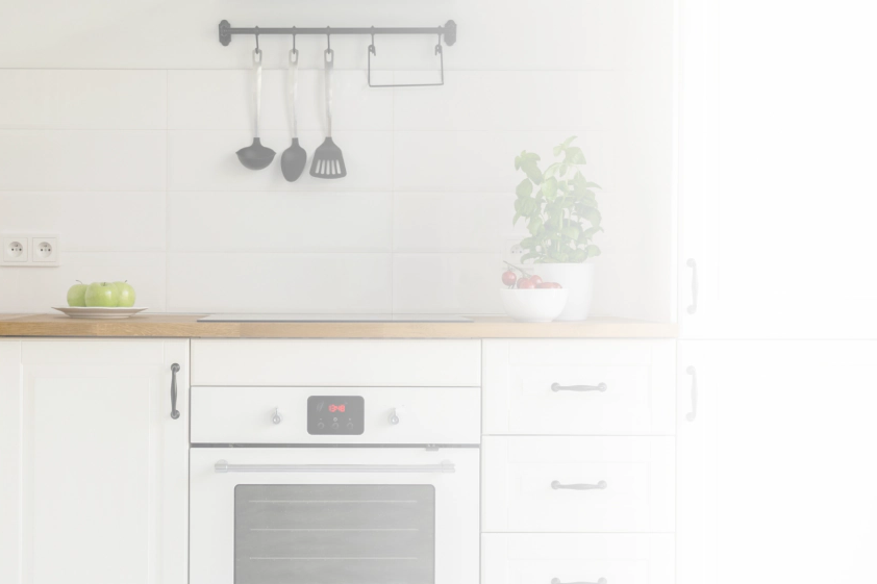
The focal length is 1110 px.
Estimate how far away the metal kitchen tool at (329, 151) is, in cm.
262.9
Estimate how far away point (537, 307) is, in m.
2.22
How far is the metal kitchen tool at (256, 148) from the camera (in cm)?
263.7
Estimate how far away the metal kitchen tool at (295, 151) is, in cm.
263.7
